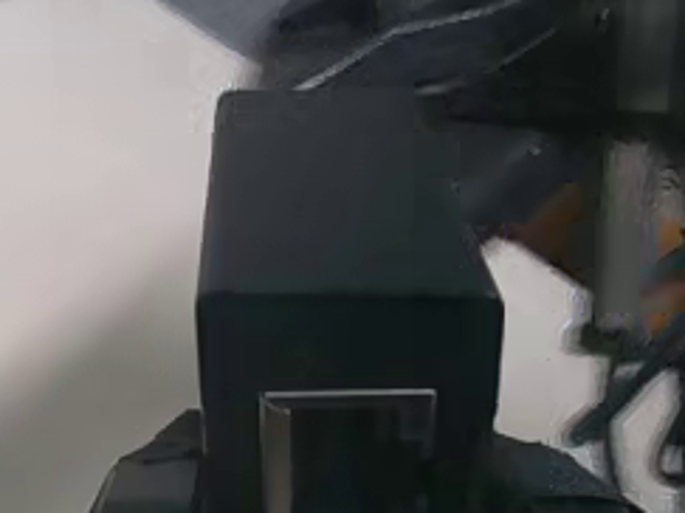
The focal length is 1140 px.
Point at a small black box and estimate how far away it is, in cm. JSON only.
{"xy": [350, 314], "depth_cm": 7.4}
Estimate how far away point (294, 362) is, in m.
0.076
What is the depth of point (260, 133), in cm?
9.8
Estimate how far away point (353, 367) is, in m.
0.076
